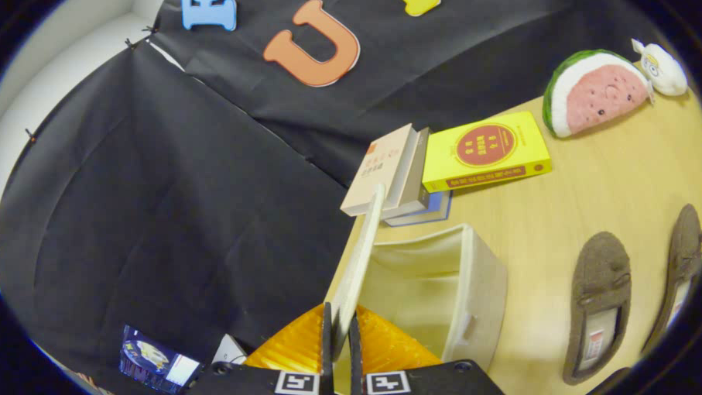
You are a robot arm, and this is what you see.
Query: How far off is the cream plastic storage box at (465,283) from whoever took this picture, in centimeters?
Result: 21.4 cm
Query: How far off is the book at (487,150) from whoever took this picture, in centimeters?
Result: 46.1 cm
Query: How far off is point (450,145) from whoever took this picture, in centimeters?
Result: 54.3 cm
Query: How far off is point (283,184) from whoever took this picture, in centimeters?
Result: 100.5 cm
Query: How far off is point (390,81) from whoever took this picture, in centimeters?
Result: 71.6 cm
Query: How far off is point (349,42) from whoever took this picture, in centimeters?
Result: 63.7 cm
